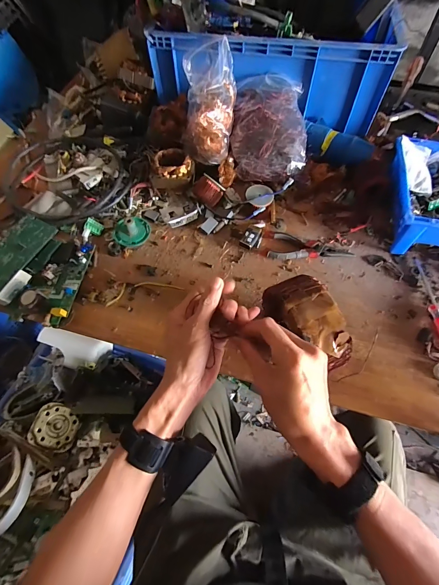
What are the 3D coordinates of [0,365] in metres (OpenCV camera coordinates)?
(-0.806, 0.271, 1.121)

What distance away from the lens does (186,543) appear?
0.45 metres

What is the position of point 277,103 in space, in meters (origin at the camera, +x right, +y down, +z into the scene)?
(0.111, -0.365, 0.588)

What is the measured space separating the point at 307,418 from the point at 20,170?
28.85 inches

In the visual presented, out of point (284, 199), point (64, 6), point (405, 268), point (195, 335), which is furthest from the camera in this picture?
point (64, 6)

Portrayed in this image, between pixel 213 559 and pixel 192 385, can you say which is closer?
pixel 192 385

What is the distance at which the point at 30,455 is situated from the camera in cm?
62.6

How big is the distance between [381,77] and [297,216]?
0.29 meters

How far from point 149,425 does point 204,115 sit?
51.2 centimetres

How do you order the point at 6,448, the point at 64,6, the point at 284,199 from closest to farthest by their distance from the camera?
the point at 284,199, the point at 6,448, the point at 64,6

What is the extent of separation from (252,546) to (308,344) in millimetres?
362

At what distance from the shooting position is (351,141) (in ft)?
1.96

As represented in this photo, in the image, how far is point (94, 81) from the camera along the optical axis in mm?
760

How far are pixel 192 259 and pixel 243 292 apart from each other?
0.11 metres

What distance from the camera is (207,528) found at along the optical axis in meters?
0.47

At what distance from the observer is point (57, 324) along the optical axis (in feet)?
1.60

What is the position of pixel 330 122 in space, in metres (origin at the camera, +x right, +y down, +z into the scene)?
(0.236, -0.362, 0.647)

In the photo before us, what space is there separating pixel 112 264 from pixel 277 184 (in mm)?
353

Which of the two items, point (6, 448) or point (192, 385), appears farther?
point (6, 448)

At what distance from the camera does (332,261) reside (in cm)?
54.3

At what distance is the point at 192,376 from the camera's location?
0.33 m

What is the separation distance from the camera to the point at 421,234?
1.609ft

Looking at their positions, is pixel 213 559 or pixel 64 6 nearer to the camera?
pixel 213 559
